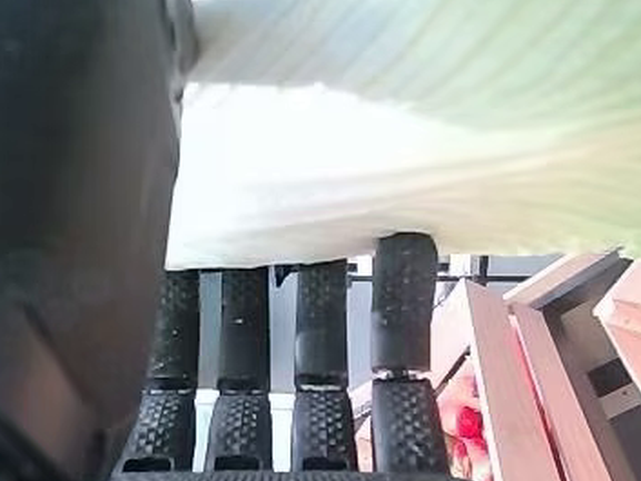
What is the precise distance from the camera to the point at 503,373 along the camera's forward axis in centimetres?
58.5

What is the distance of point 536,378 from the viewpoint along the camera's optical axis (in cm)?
59.8

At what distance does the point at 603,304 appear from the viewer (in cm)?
74.0

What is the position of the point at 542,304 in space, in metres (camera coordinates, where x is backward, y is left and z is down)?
(-0.790, -0.305, 0.093)

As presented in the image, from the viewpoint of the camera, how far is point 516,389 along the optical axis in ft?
1.851

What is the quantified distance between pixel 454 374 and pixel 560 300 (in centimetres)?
17.6

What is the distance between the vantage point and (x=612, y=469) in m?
0.500

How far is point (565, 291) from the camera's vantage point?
78.3cm

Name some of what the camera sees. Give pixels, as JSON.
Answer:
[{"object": "cabbage", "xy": [549, 40]}]

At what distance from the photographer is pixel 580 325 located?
2.473 ft

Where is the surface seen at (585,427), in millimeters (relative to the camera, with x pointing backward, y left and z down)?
(-544, -257, 185)

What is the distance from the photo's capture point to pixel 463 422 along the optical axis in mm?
710
